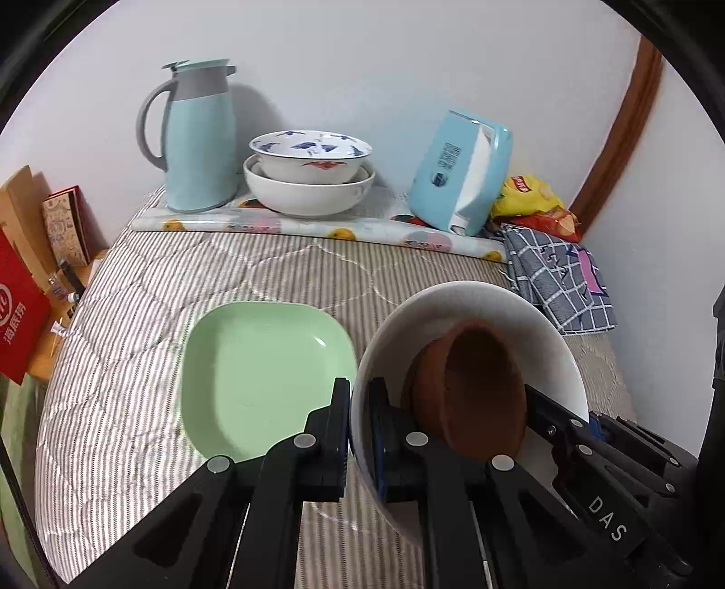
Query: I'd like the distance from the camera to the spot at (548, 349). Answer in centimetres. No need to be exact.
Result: Approximately 12 cm.
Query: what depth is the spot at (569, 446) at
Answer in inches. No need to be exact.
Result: 3 in.
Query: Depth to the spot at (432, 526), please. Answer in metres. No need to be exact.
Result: The spot at (432, 526) sits about 0.05 m away.
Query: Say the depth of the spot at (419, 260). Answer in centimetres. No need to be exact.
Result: Looks like 39 cm.
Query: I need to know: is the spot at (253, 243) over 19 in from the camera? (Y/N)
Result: N
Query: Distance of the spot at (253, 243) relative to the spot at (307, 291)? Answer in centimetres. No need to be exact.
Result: Roughly 11 cm.
